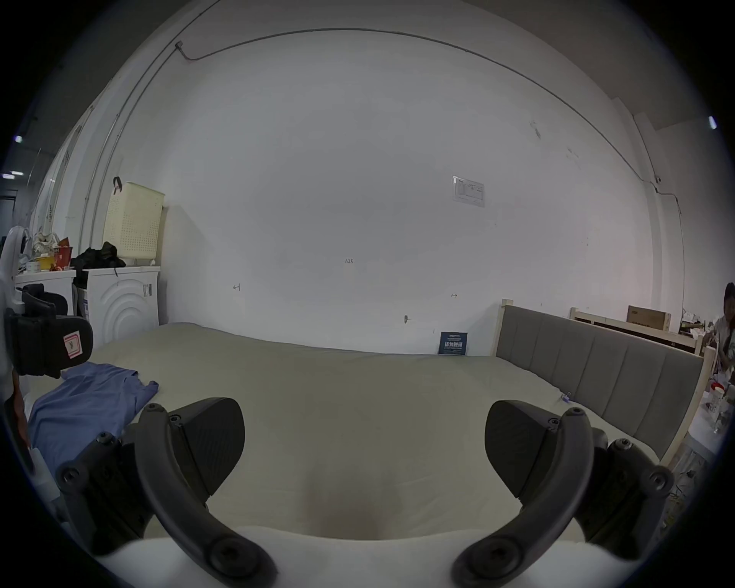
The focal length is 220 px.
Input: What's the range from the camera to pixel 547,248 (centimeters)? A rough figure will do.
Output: Maybe 121 centimeters.
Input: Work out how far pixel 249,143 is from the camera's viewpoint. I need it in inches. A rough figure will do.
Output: Close to 41 inches.
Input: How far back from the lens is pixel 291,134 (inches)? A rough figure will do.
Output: About 41 inches.
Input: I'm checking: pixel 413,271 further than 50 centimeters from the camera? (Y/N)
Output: Y.
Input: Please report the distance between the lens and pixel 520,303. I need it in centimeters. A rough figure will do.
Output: 122 centimeters.
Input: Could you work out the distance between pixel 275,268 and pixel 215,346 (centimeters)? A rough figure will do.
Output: Best guess: 52 centimeters.
